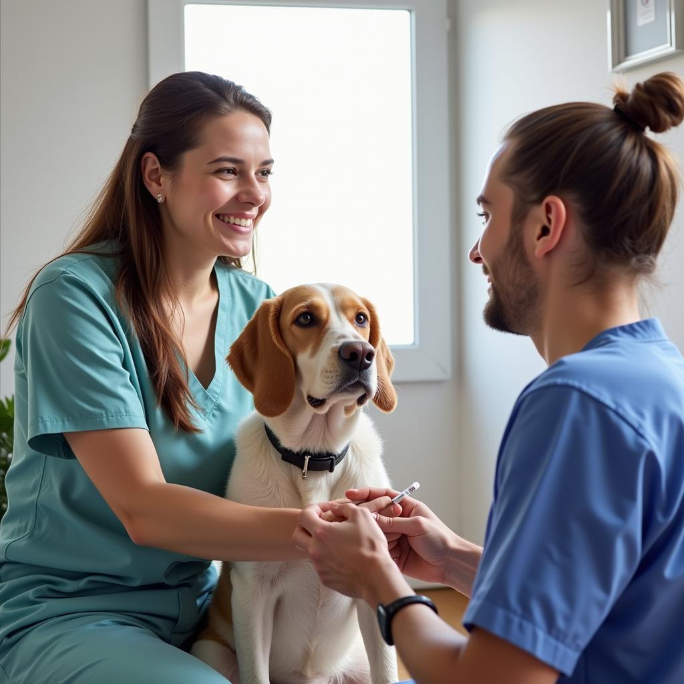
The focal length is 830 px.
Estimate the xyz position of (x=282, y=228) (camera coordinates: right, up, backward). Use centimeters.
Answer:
(-24, 45, -326)

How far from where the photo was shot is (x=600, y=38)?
7.66 feet

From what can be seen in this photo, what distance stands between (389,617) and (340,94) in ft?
8.91

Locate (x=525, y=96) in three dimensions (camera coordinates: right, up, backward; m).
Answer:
(0.62, 0.83, -2.78)

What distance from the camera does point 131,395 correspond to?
1.44 meters

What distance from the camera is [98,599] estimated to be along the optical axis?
1453mm

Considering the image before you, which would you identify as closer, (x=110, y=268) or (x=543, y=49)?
(x=110, y=268)

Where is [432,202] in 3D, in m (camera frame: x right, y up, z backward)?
(0.36, 0.55, -3.27)

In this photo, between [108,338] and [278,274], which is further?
[278,274]

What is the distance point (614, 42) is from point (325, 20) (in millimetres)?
1343

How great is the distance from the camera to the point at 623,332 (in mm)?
887

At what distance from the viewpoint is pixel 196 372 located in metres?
1.67

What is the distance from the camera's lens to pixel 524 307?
3.26ft

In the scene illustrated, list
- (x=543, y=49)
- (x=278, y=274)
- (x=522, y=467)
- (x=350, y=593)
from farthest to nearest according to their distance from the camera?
(x=278, y=274), (x=543, y=49), (x=350, y=593), (x=522, y=467)

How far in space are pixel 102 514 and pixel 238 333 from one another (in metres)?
0.48

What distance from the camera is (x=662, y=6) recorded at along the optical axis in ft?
6.62

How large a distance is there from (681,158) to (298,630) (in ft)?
4.65

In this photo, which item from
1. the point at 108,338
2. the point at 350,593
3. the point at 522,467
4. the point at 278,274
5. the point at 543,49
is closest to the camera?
the point at 522,467

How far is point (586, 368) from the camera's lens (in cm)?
80

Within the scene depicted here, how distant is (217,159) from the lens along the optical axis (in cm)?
164

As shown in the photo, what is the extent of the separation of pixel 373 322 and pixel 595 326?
80 centimetres

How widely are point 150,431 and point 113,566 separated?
0.25 metres

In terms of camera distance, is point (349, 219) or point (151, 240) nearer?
point (151, 240)
